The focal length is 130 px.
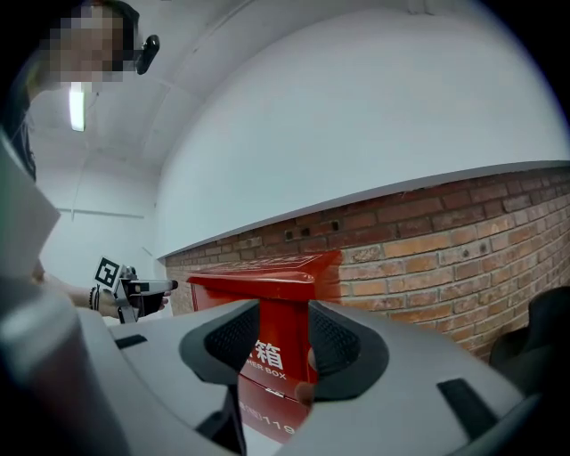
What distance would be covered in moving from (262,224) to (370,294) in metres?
0.473

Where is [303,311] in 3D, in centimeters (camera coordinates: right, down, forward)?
(2.1, 9.7, 14.2)

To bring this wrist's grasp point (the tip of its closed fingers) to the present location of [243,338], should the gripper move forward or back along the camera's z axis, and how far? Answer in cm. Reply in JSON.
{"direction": "back", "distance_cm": 3.5}

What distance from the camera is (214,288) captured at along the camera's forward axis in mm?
229

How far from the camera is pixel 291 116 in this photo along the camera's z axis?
0.457m

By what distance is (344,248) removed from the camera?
457mm

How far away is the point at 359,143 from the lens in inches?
12.81

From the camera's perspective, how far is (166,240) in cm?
124.4

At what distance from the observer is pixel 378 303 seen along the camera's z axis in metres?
0.375

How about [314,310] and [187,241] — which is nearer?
[314,310]

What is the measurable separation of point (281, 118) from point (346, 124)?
0.290 meters

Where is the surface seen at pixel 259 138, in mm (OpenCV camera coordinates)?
(-118, -410, 541)

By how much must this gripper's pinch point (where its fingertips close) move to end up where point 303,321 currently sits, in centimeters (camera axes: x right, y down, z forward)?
(2.8, 5.7, 3.4)

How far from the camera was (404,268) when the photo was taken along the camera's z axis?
0.344m

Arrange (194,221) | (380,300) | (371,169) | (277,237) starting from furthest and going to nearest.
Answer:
1. (194,221)
2. (277,237)
3. (380,300)
4. (371,169)

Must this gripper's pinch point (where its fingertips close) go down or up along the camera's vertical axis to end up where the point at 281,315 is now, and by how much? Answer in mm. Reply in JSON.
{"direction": "down", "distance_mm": 59}

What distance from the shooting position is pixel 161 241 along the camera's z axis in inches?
55.80

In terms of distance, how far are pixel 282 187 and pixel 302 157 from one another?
123mm

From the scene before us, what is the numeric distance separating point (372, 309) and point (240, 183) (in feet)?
2.429

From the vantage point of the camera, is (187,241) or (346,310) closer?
(346,310)

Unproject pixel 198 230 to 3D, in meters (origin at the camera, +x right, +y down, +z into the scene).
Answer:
(-0.563, 0.012, 0.779)

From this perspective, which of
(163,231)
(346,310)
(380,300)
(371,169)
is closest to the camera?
(346,310)

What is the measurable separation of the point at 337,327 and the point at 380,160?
0.401 meters

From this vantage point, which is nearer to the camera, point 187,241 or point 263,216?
point 263,216

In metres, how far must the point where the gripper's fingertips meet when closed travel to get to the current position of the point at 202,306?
0.275

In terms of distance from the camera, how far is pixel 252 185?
535mm

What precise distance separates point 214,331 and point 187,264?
1.508 meters
